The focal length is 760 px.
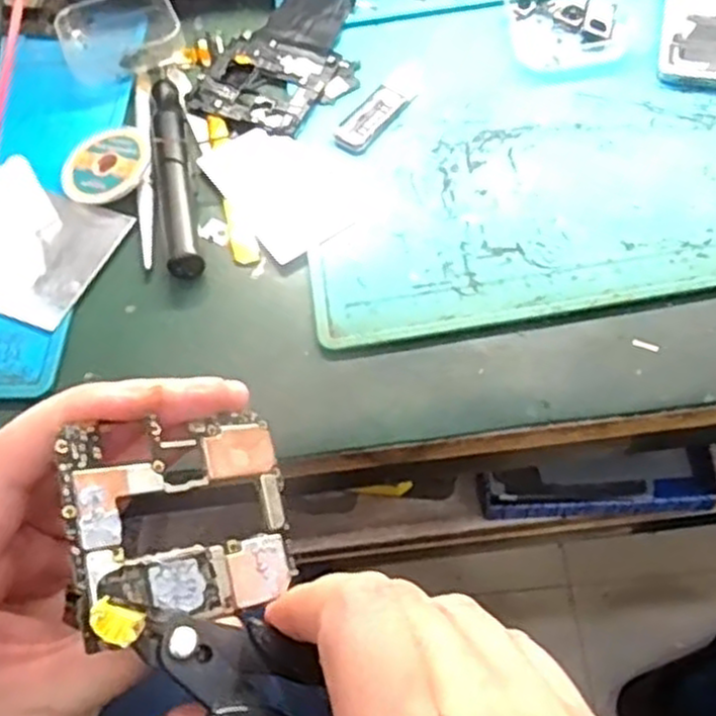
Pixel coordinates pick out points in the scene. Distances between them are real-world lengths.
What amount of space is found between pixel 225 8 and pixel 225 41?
0.038 meters

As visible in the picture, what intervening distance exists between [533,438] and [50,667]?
0.618 ft

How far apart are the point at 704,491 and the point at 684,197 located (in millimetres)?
167

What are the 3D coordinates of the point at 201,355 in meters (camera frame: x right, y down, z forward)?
(-0.067, -0.001, 0.333)

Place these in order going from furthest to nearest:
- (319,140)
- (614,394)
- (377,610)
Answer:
(319,140) > (614,394) > (377,610)

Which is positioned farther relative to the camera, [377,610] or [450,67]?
[450,67]

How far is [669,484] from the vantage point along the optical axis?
426 millimetres

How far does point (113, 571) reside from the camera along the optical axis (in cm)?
19.9

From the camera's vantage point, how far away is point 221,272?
0.355 m

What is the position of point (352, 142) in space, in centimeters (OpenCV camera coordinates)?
(-0.3, -11.0, 38.2)

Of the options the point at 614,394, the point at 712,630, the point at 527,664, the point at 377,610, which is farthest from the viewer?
the point at 712,630

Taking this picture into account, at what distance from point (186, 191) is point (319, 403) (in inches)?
5.05

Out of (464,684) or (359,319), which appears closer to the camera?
(464,684)

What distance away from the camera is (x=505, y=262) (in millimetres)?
339

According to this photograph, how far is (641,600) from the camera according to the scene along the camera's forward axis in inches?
39.26

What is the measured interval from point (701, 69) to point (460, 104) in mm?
126

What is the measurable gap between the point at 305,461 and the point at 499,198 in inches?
6.07

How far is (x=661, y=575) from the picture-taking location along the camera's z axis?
99.9 centimetres

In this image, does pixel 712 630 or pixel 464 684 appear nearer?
pixel 464 684

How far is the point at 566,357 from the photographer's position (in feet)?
1.039

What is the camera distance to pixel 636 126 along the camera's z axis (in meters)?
0.370

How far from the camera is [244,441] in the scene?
0.240 m

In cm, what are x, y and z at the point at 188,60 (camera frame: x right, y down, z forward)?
(-9.4, -16.6, 42.3)
